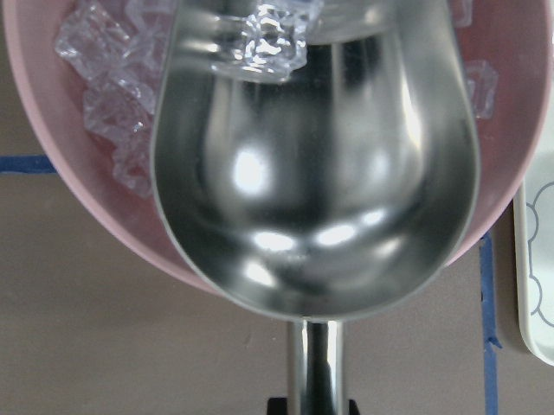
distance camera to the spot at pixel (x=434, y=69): 14.3 cm.
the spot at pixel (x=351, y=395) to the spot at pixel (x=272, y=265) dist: 16.5 cm.
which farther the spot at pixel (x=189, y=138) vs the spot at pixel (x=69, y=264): The spot at pixel (x=69, y=264).
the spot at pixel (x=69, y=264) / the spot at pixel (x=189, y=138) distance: 12.4 cm.
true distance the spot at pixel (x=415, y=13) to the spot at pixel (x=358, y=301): 10.3 cm.
